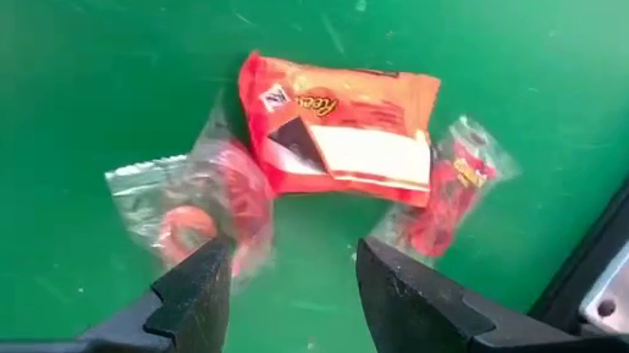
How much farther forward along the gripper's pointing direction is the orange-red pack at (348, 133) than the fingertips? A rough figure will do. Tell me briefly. Still 5 centimeters.
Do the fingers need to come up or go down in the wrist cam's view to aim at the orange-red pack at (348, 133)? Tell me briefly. That's a move up.
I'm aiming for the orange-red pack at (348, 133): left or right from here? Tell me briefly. Right for the orange-red pack at (348, 133).
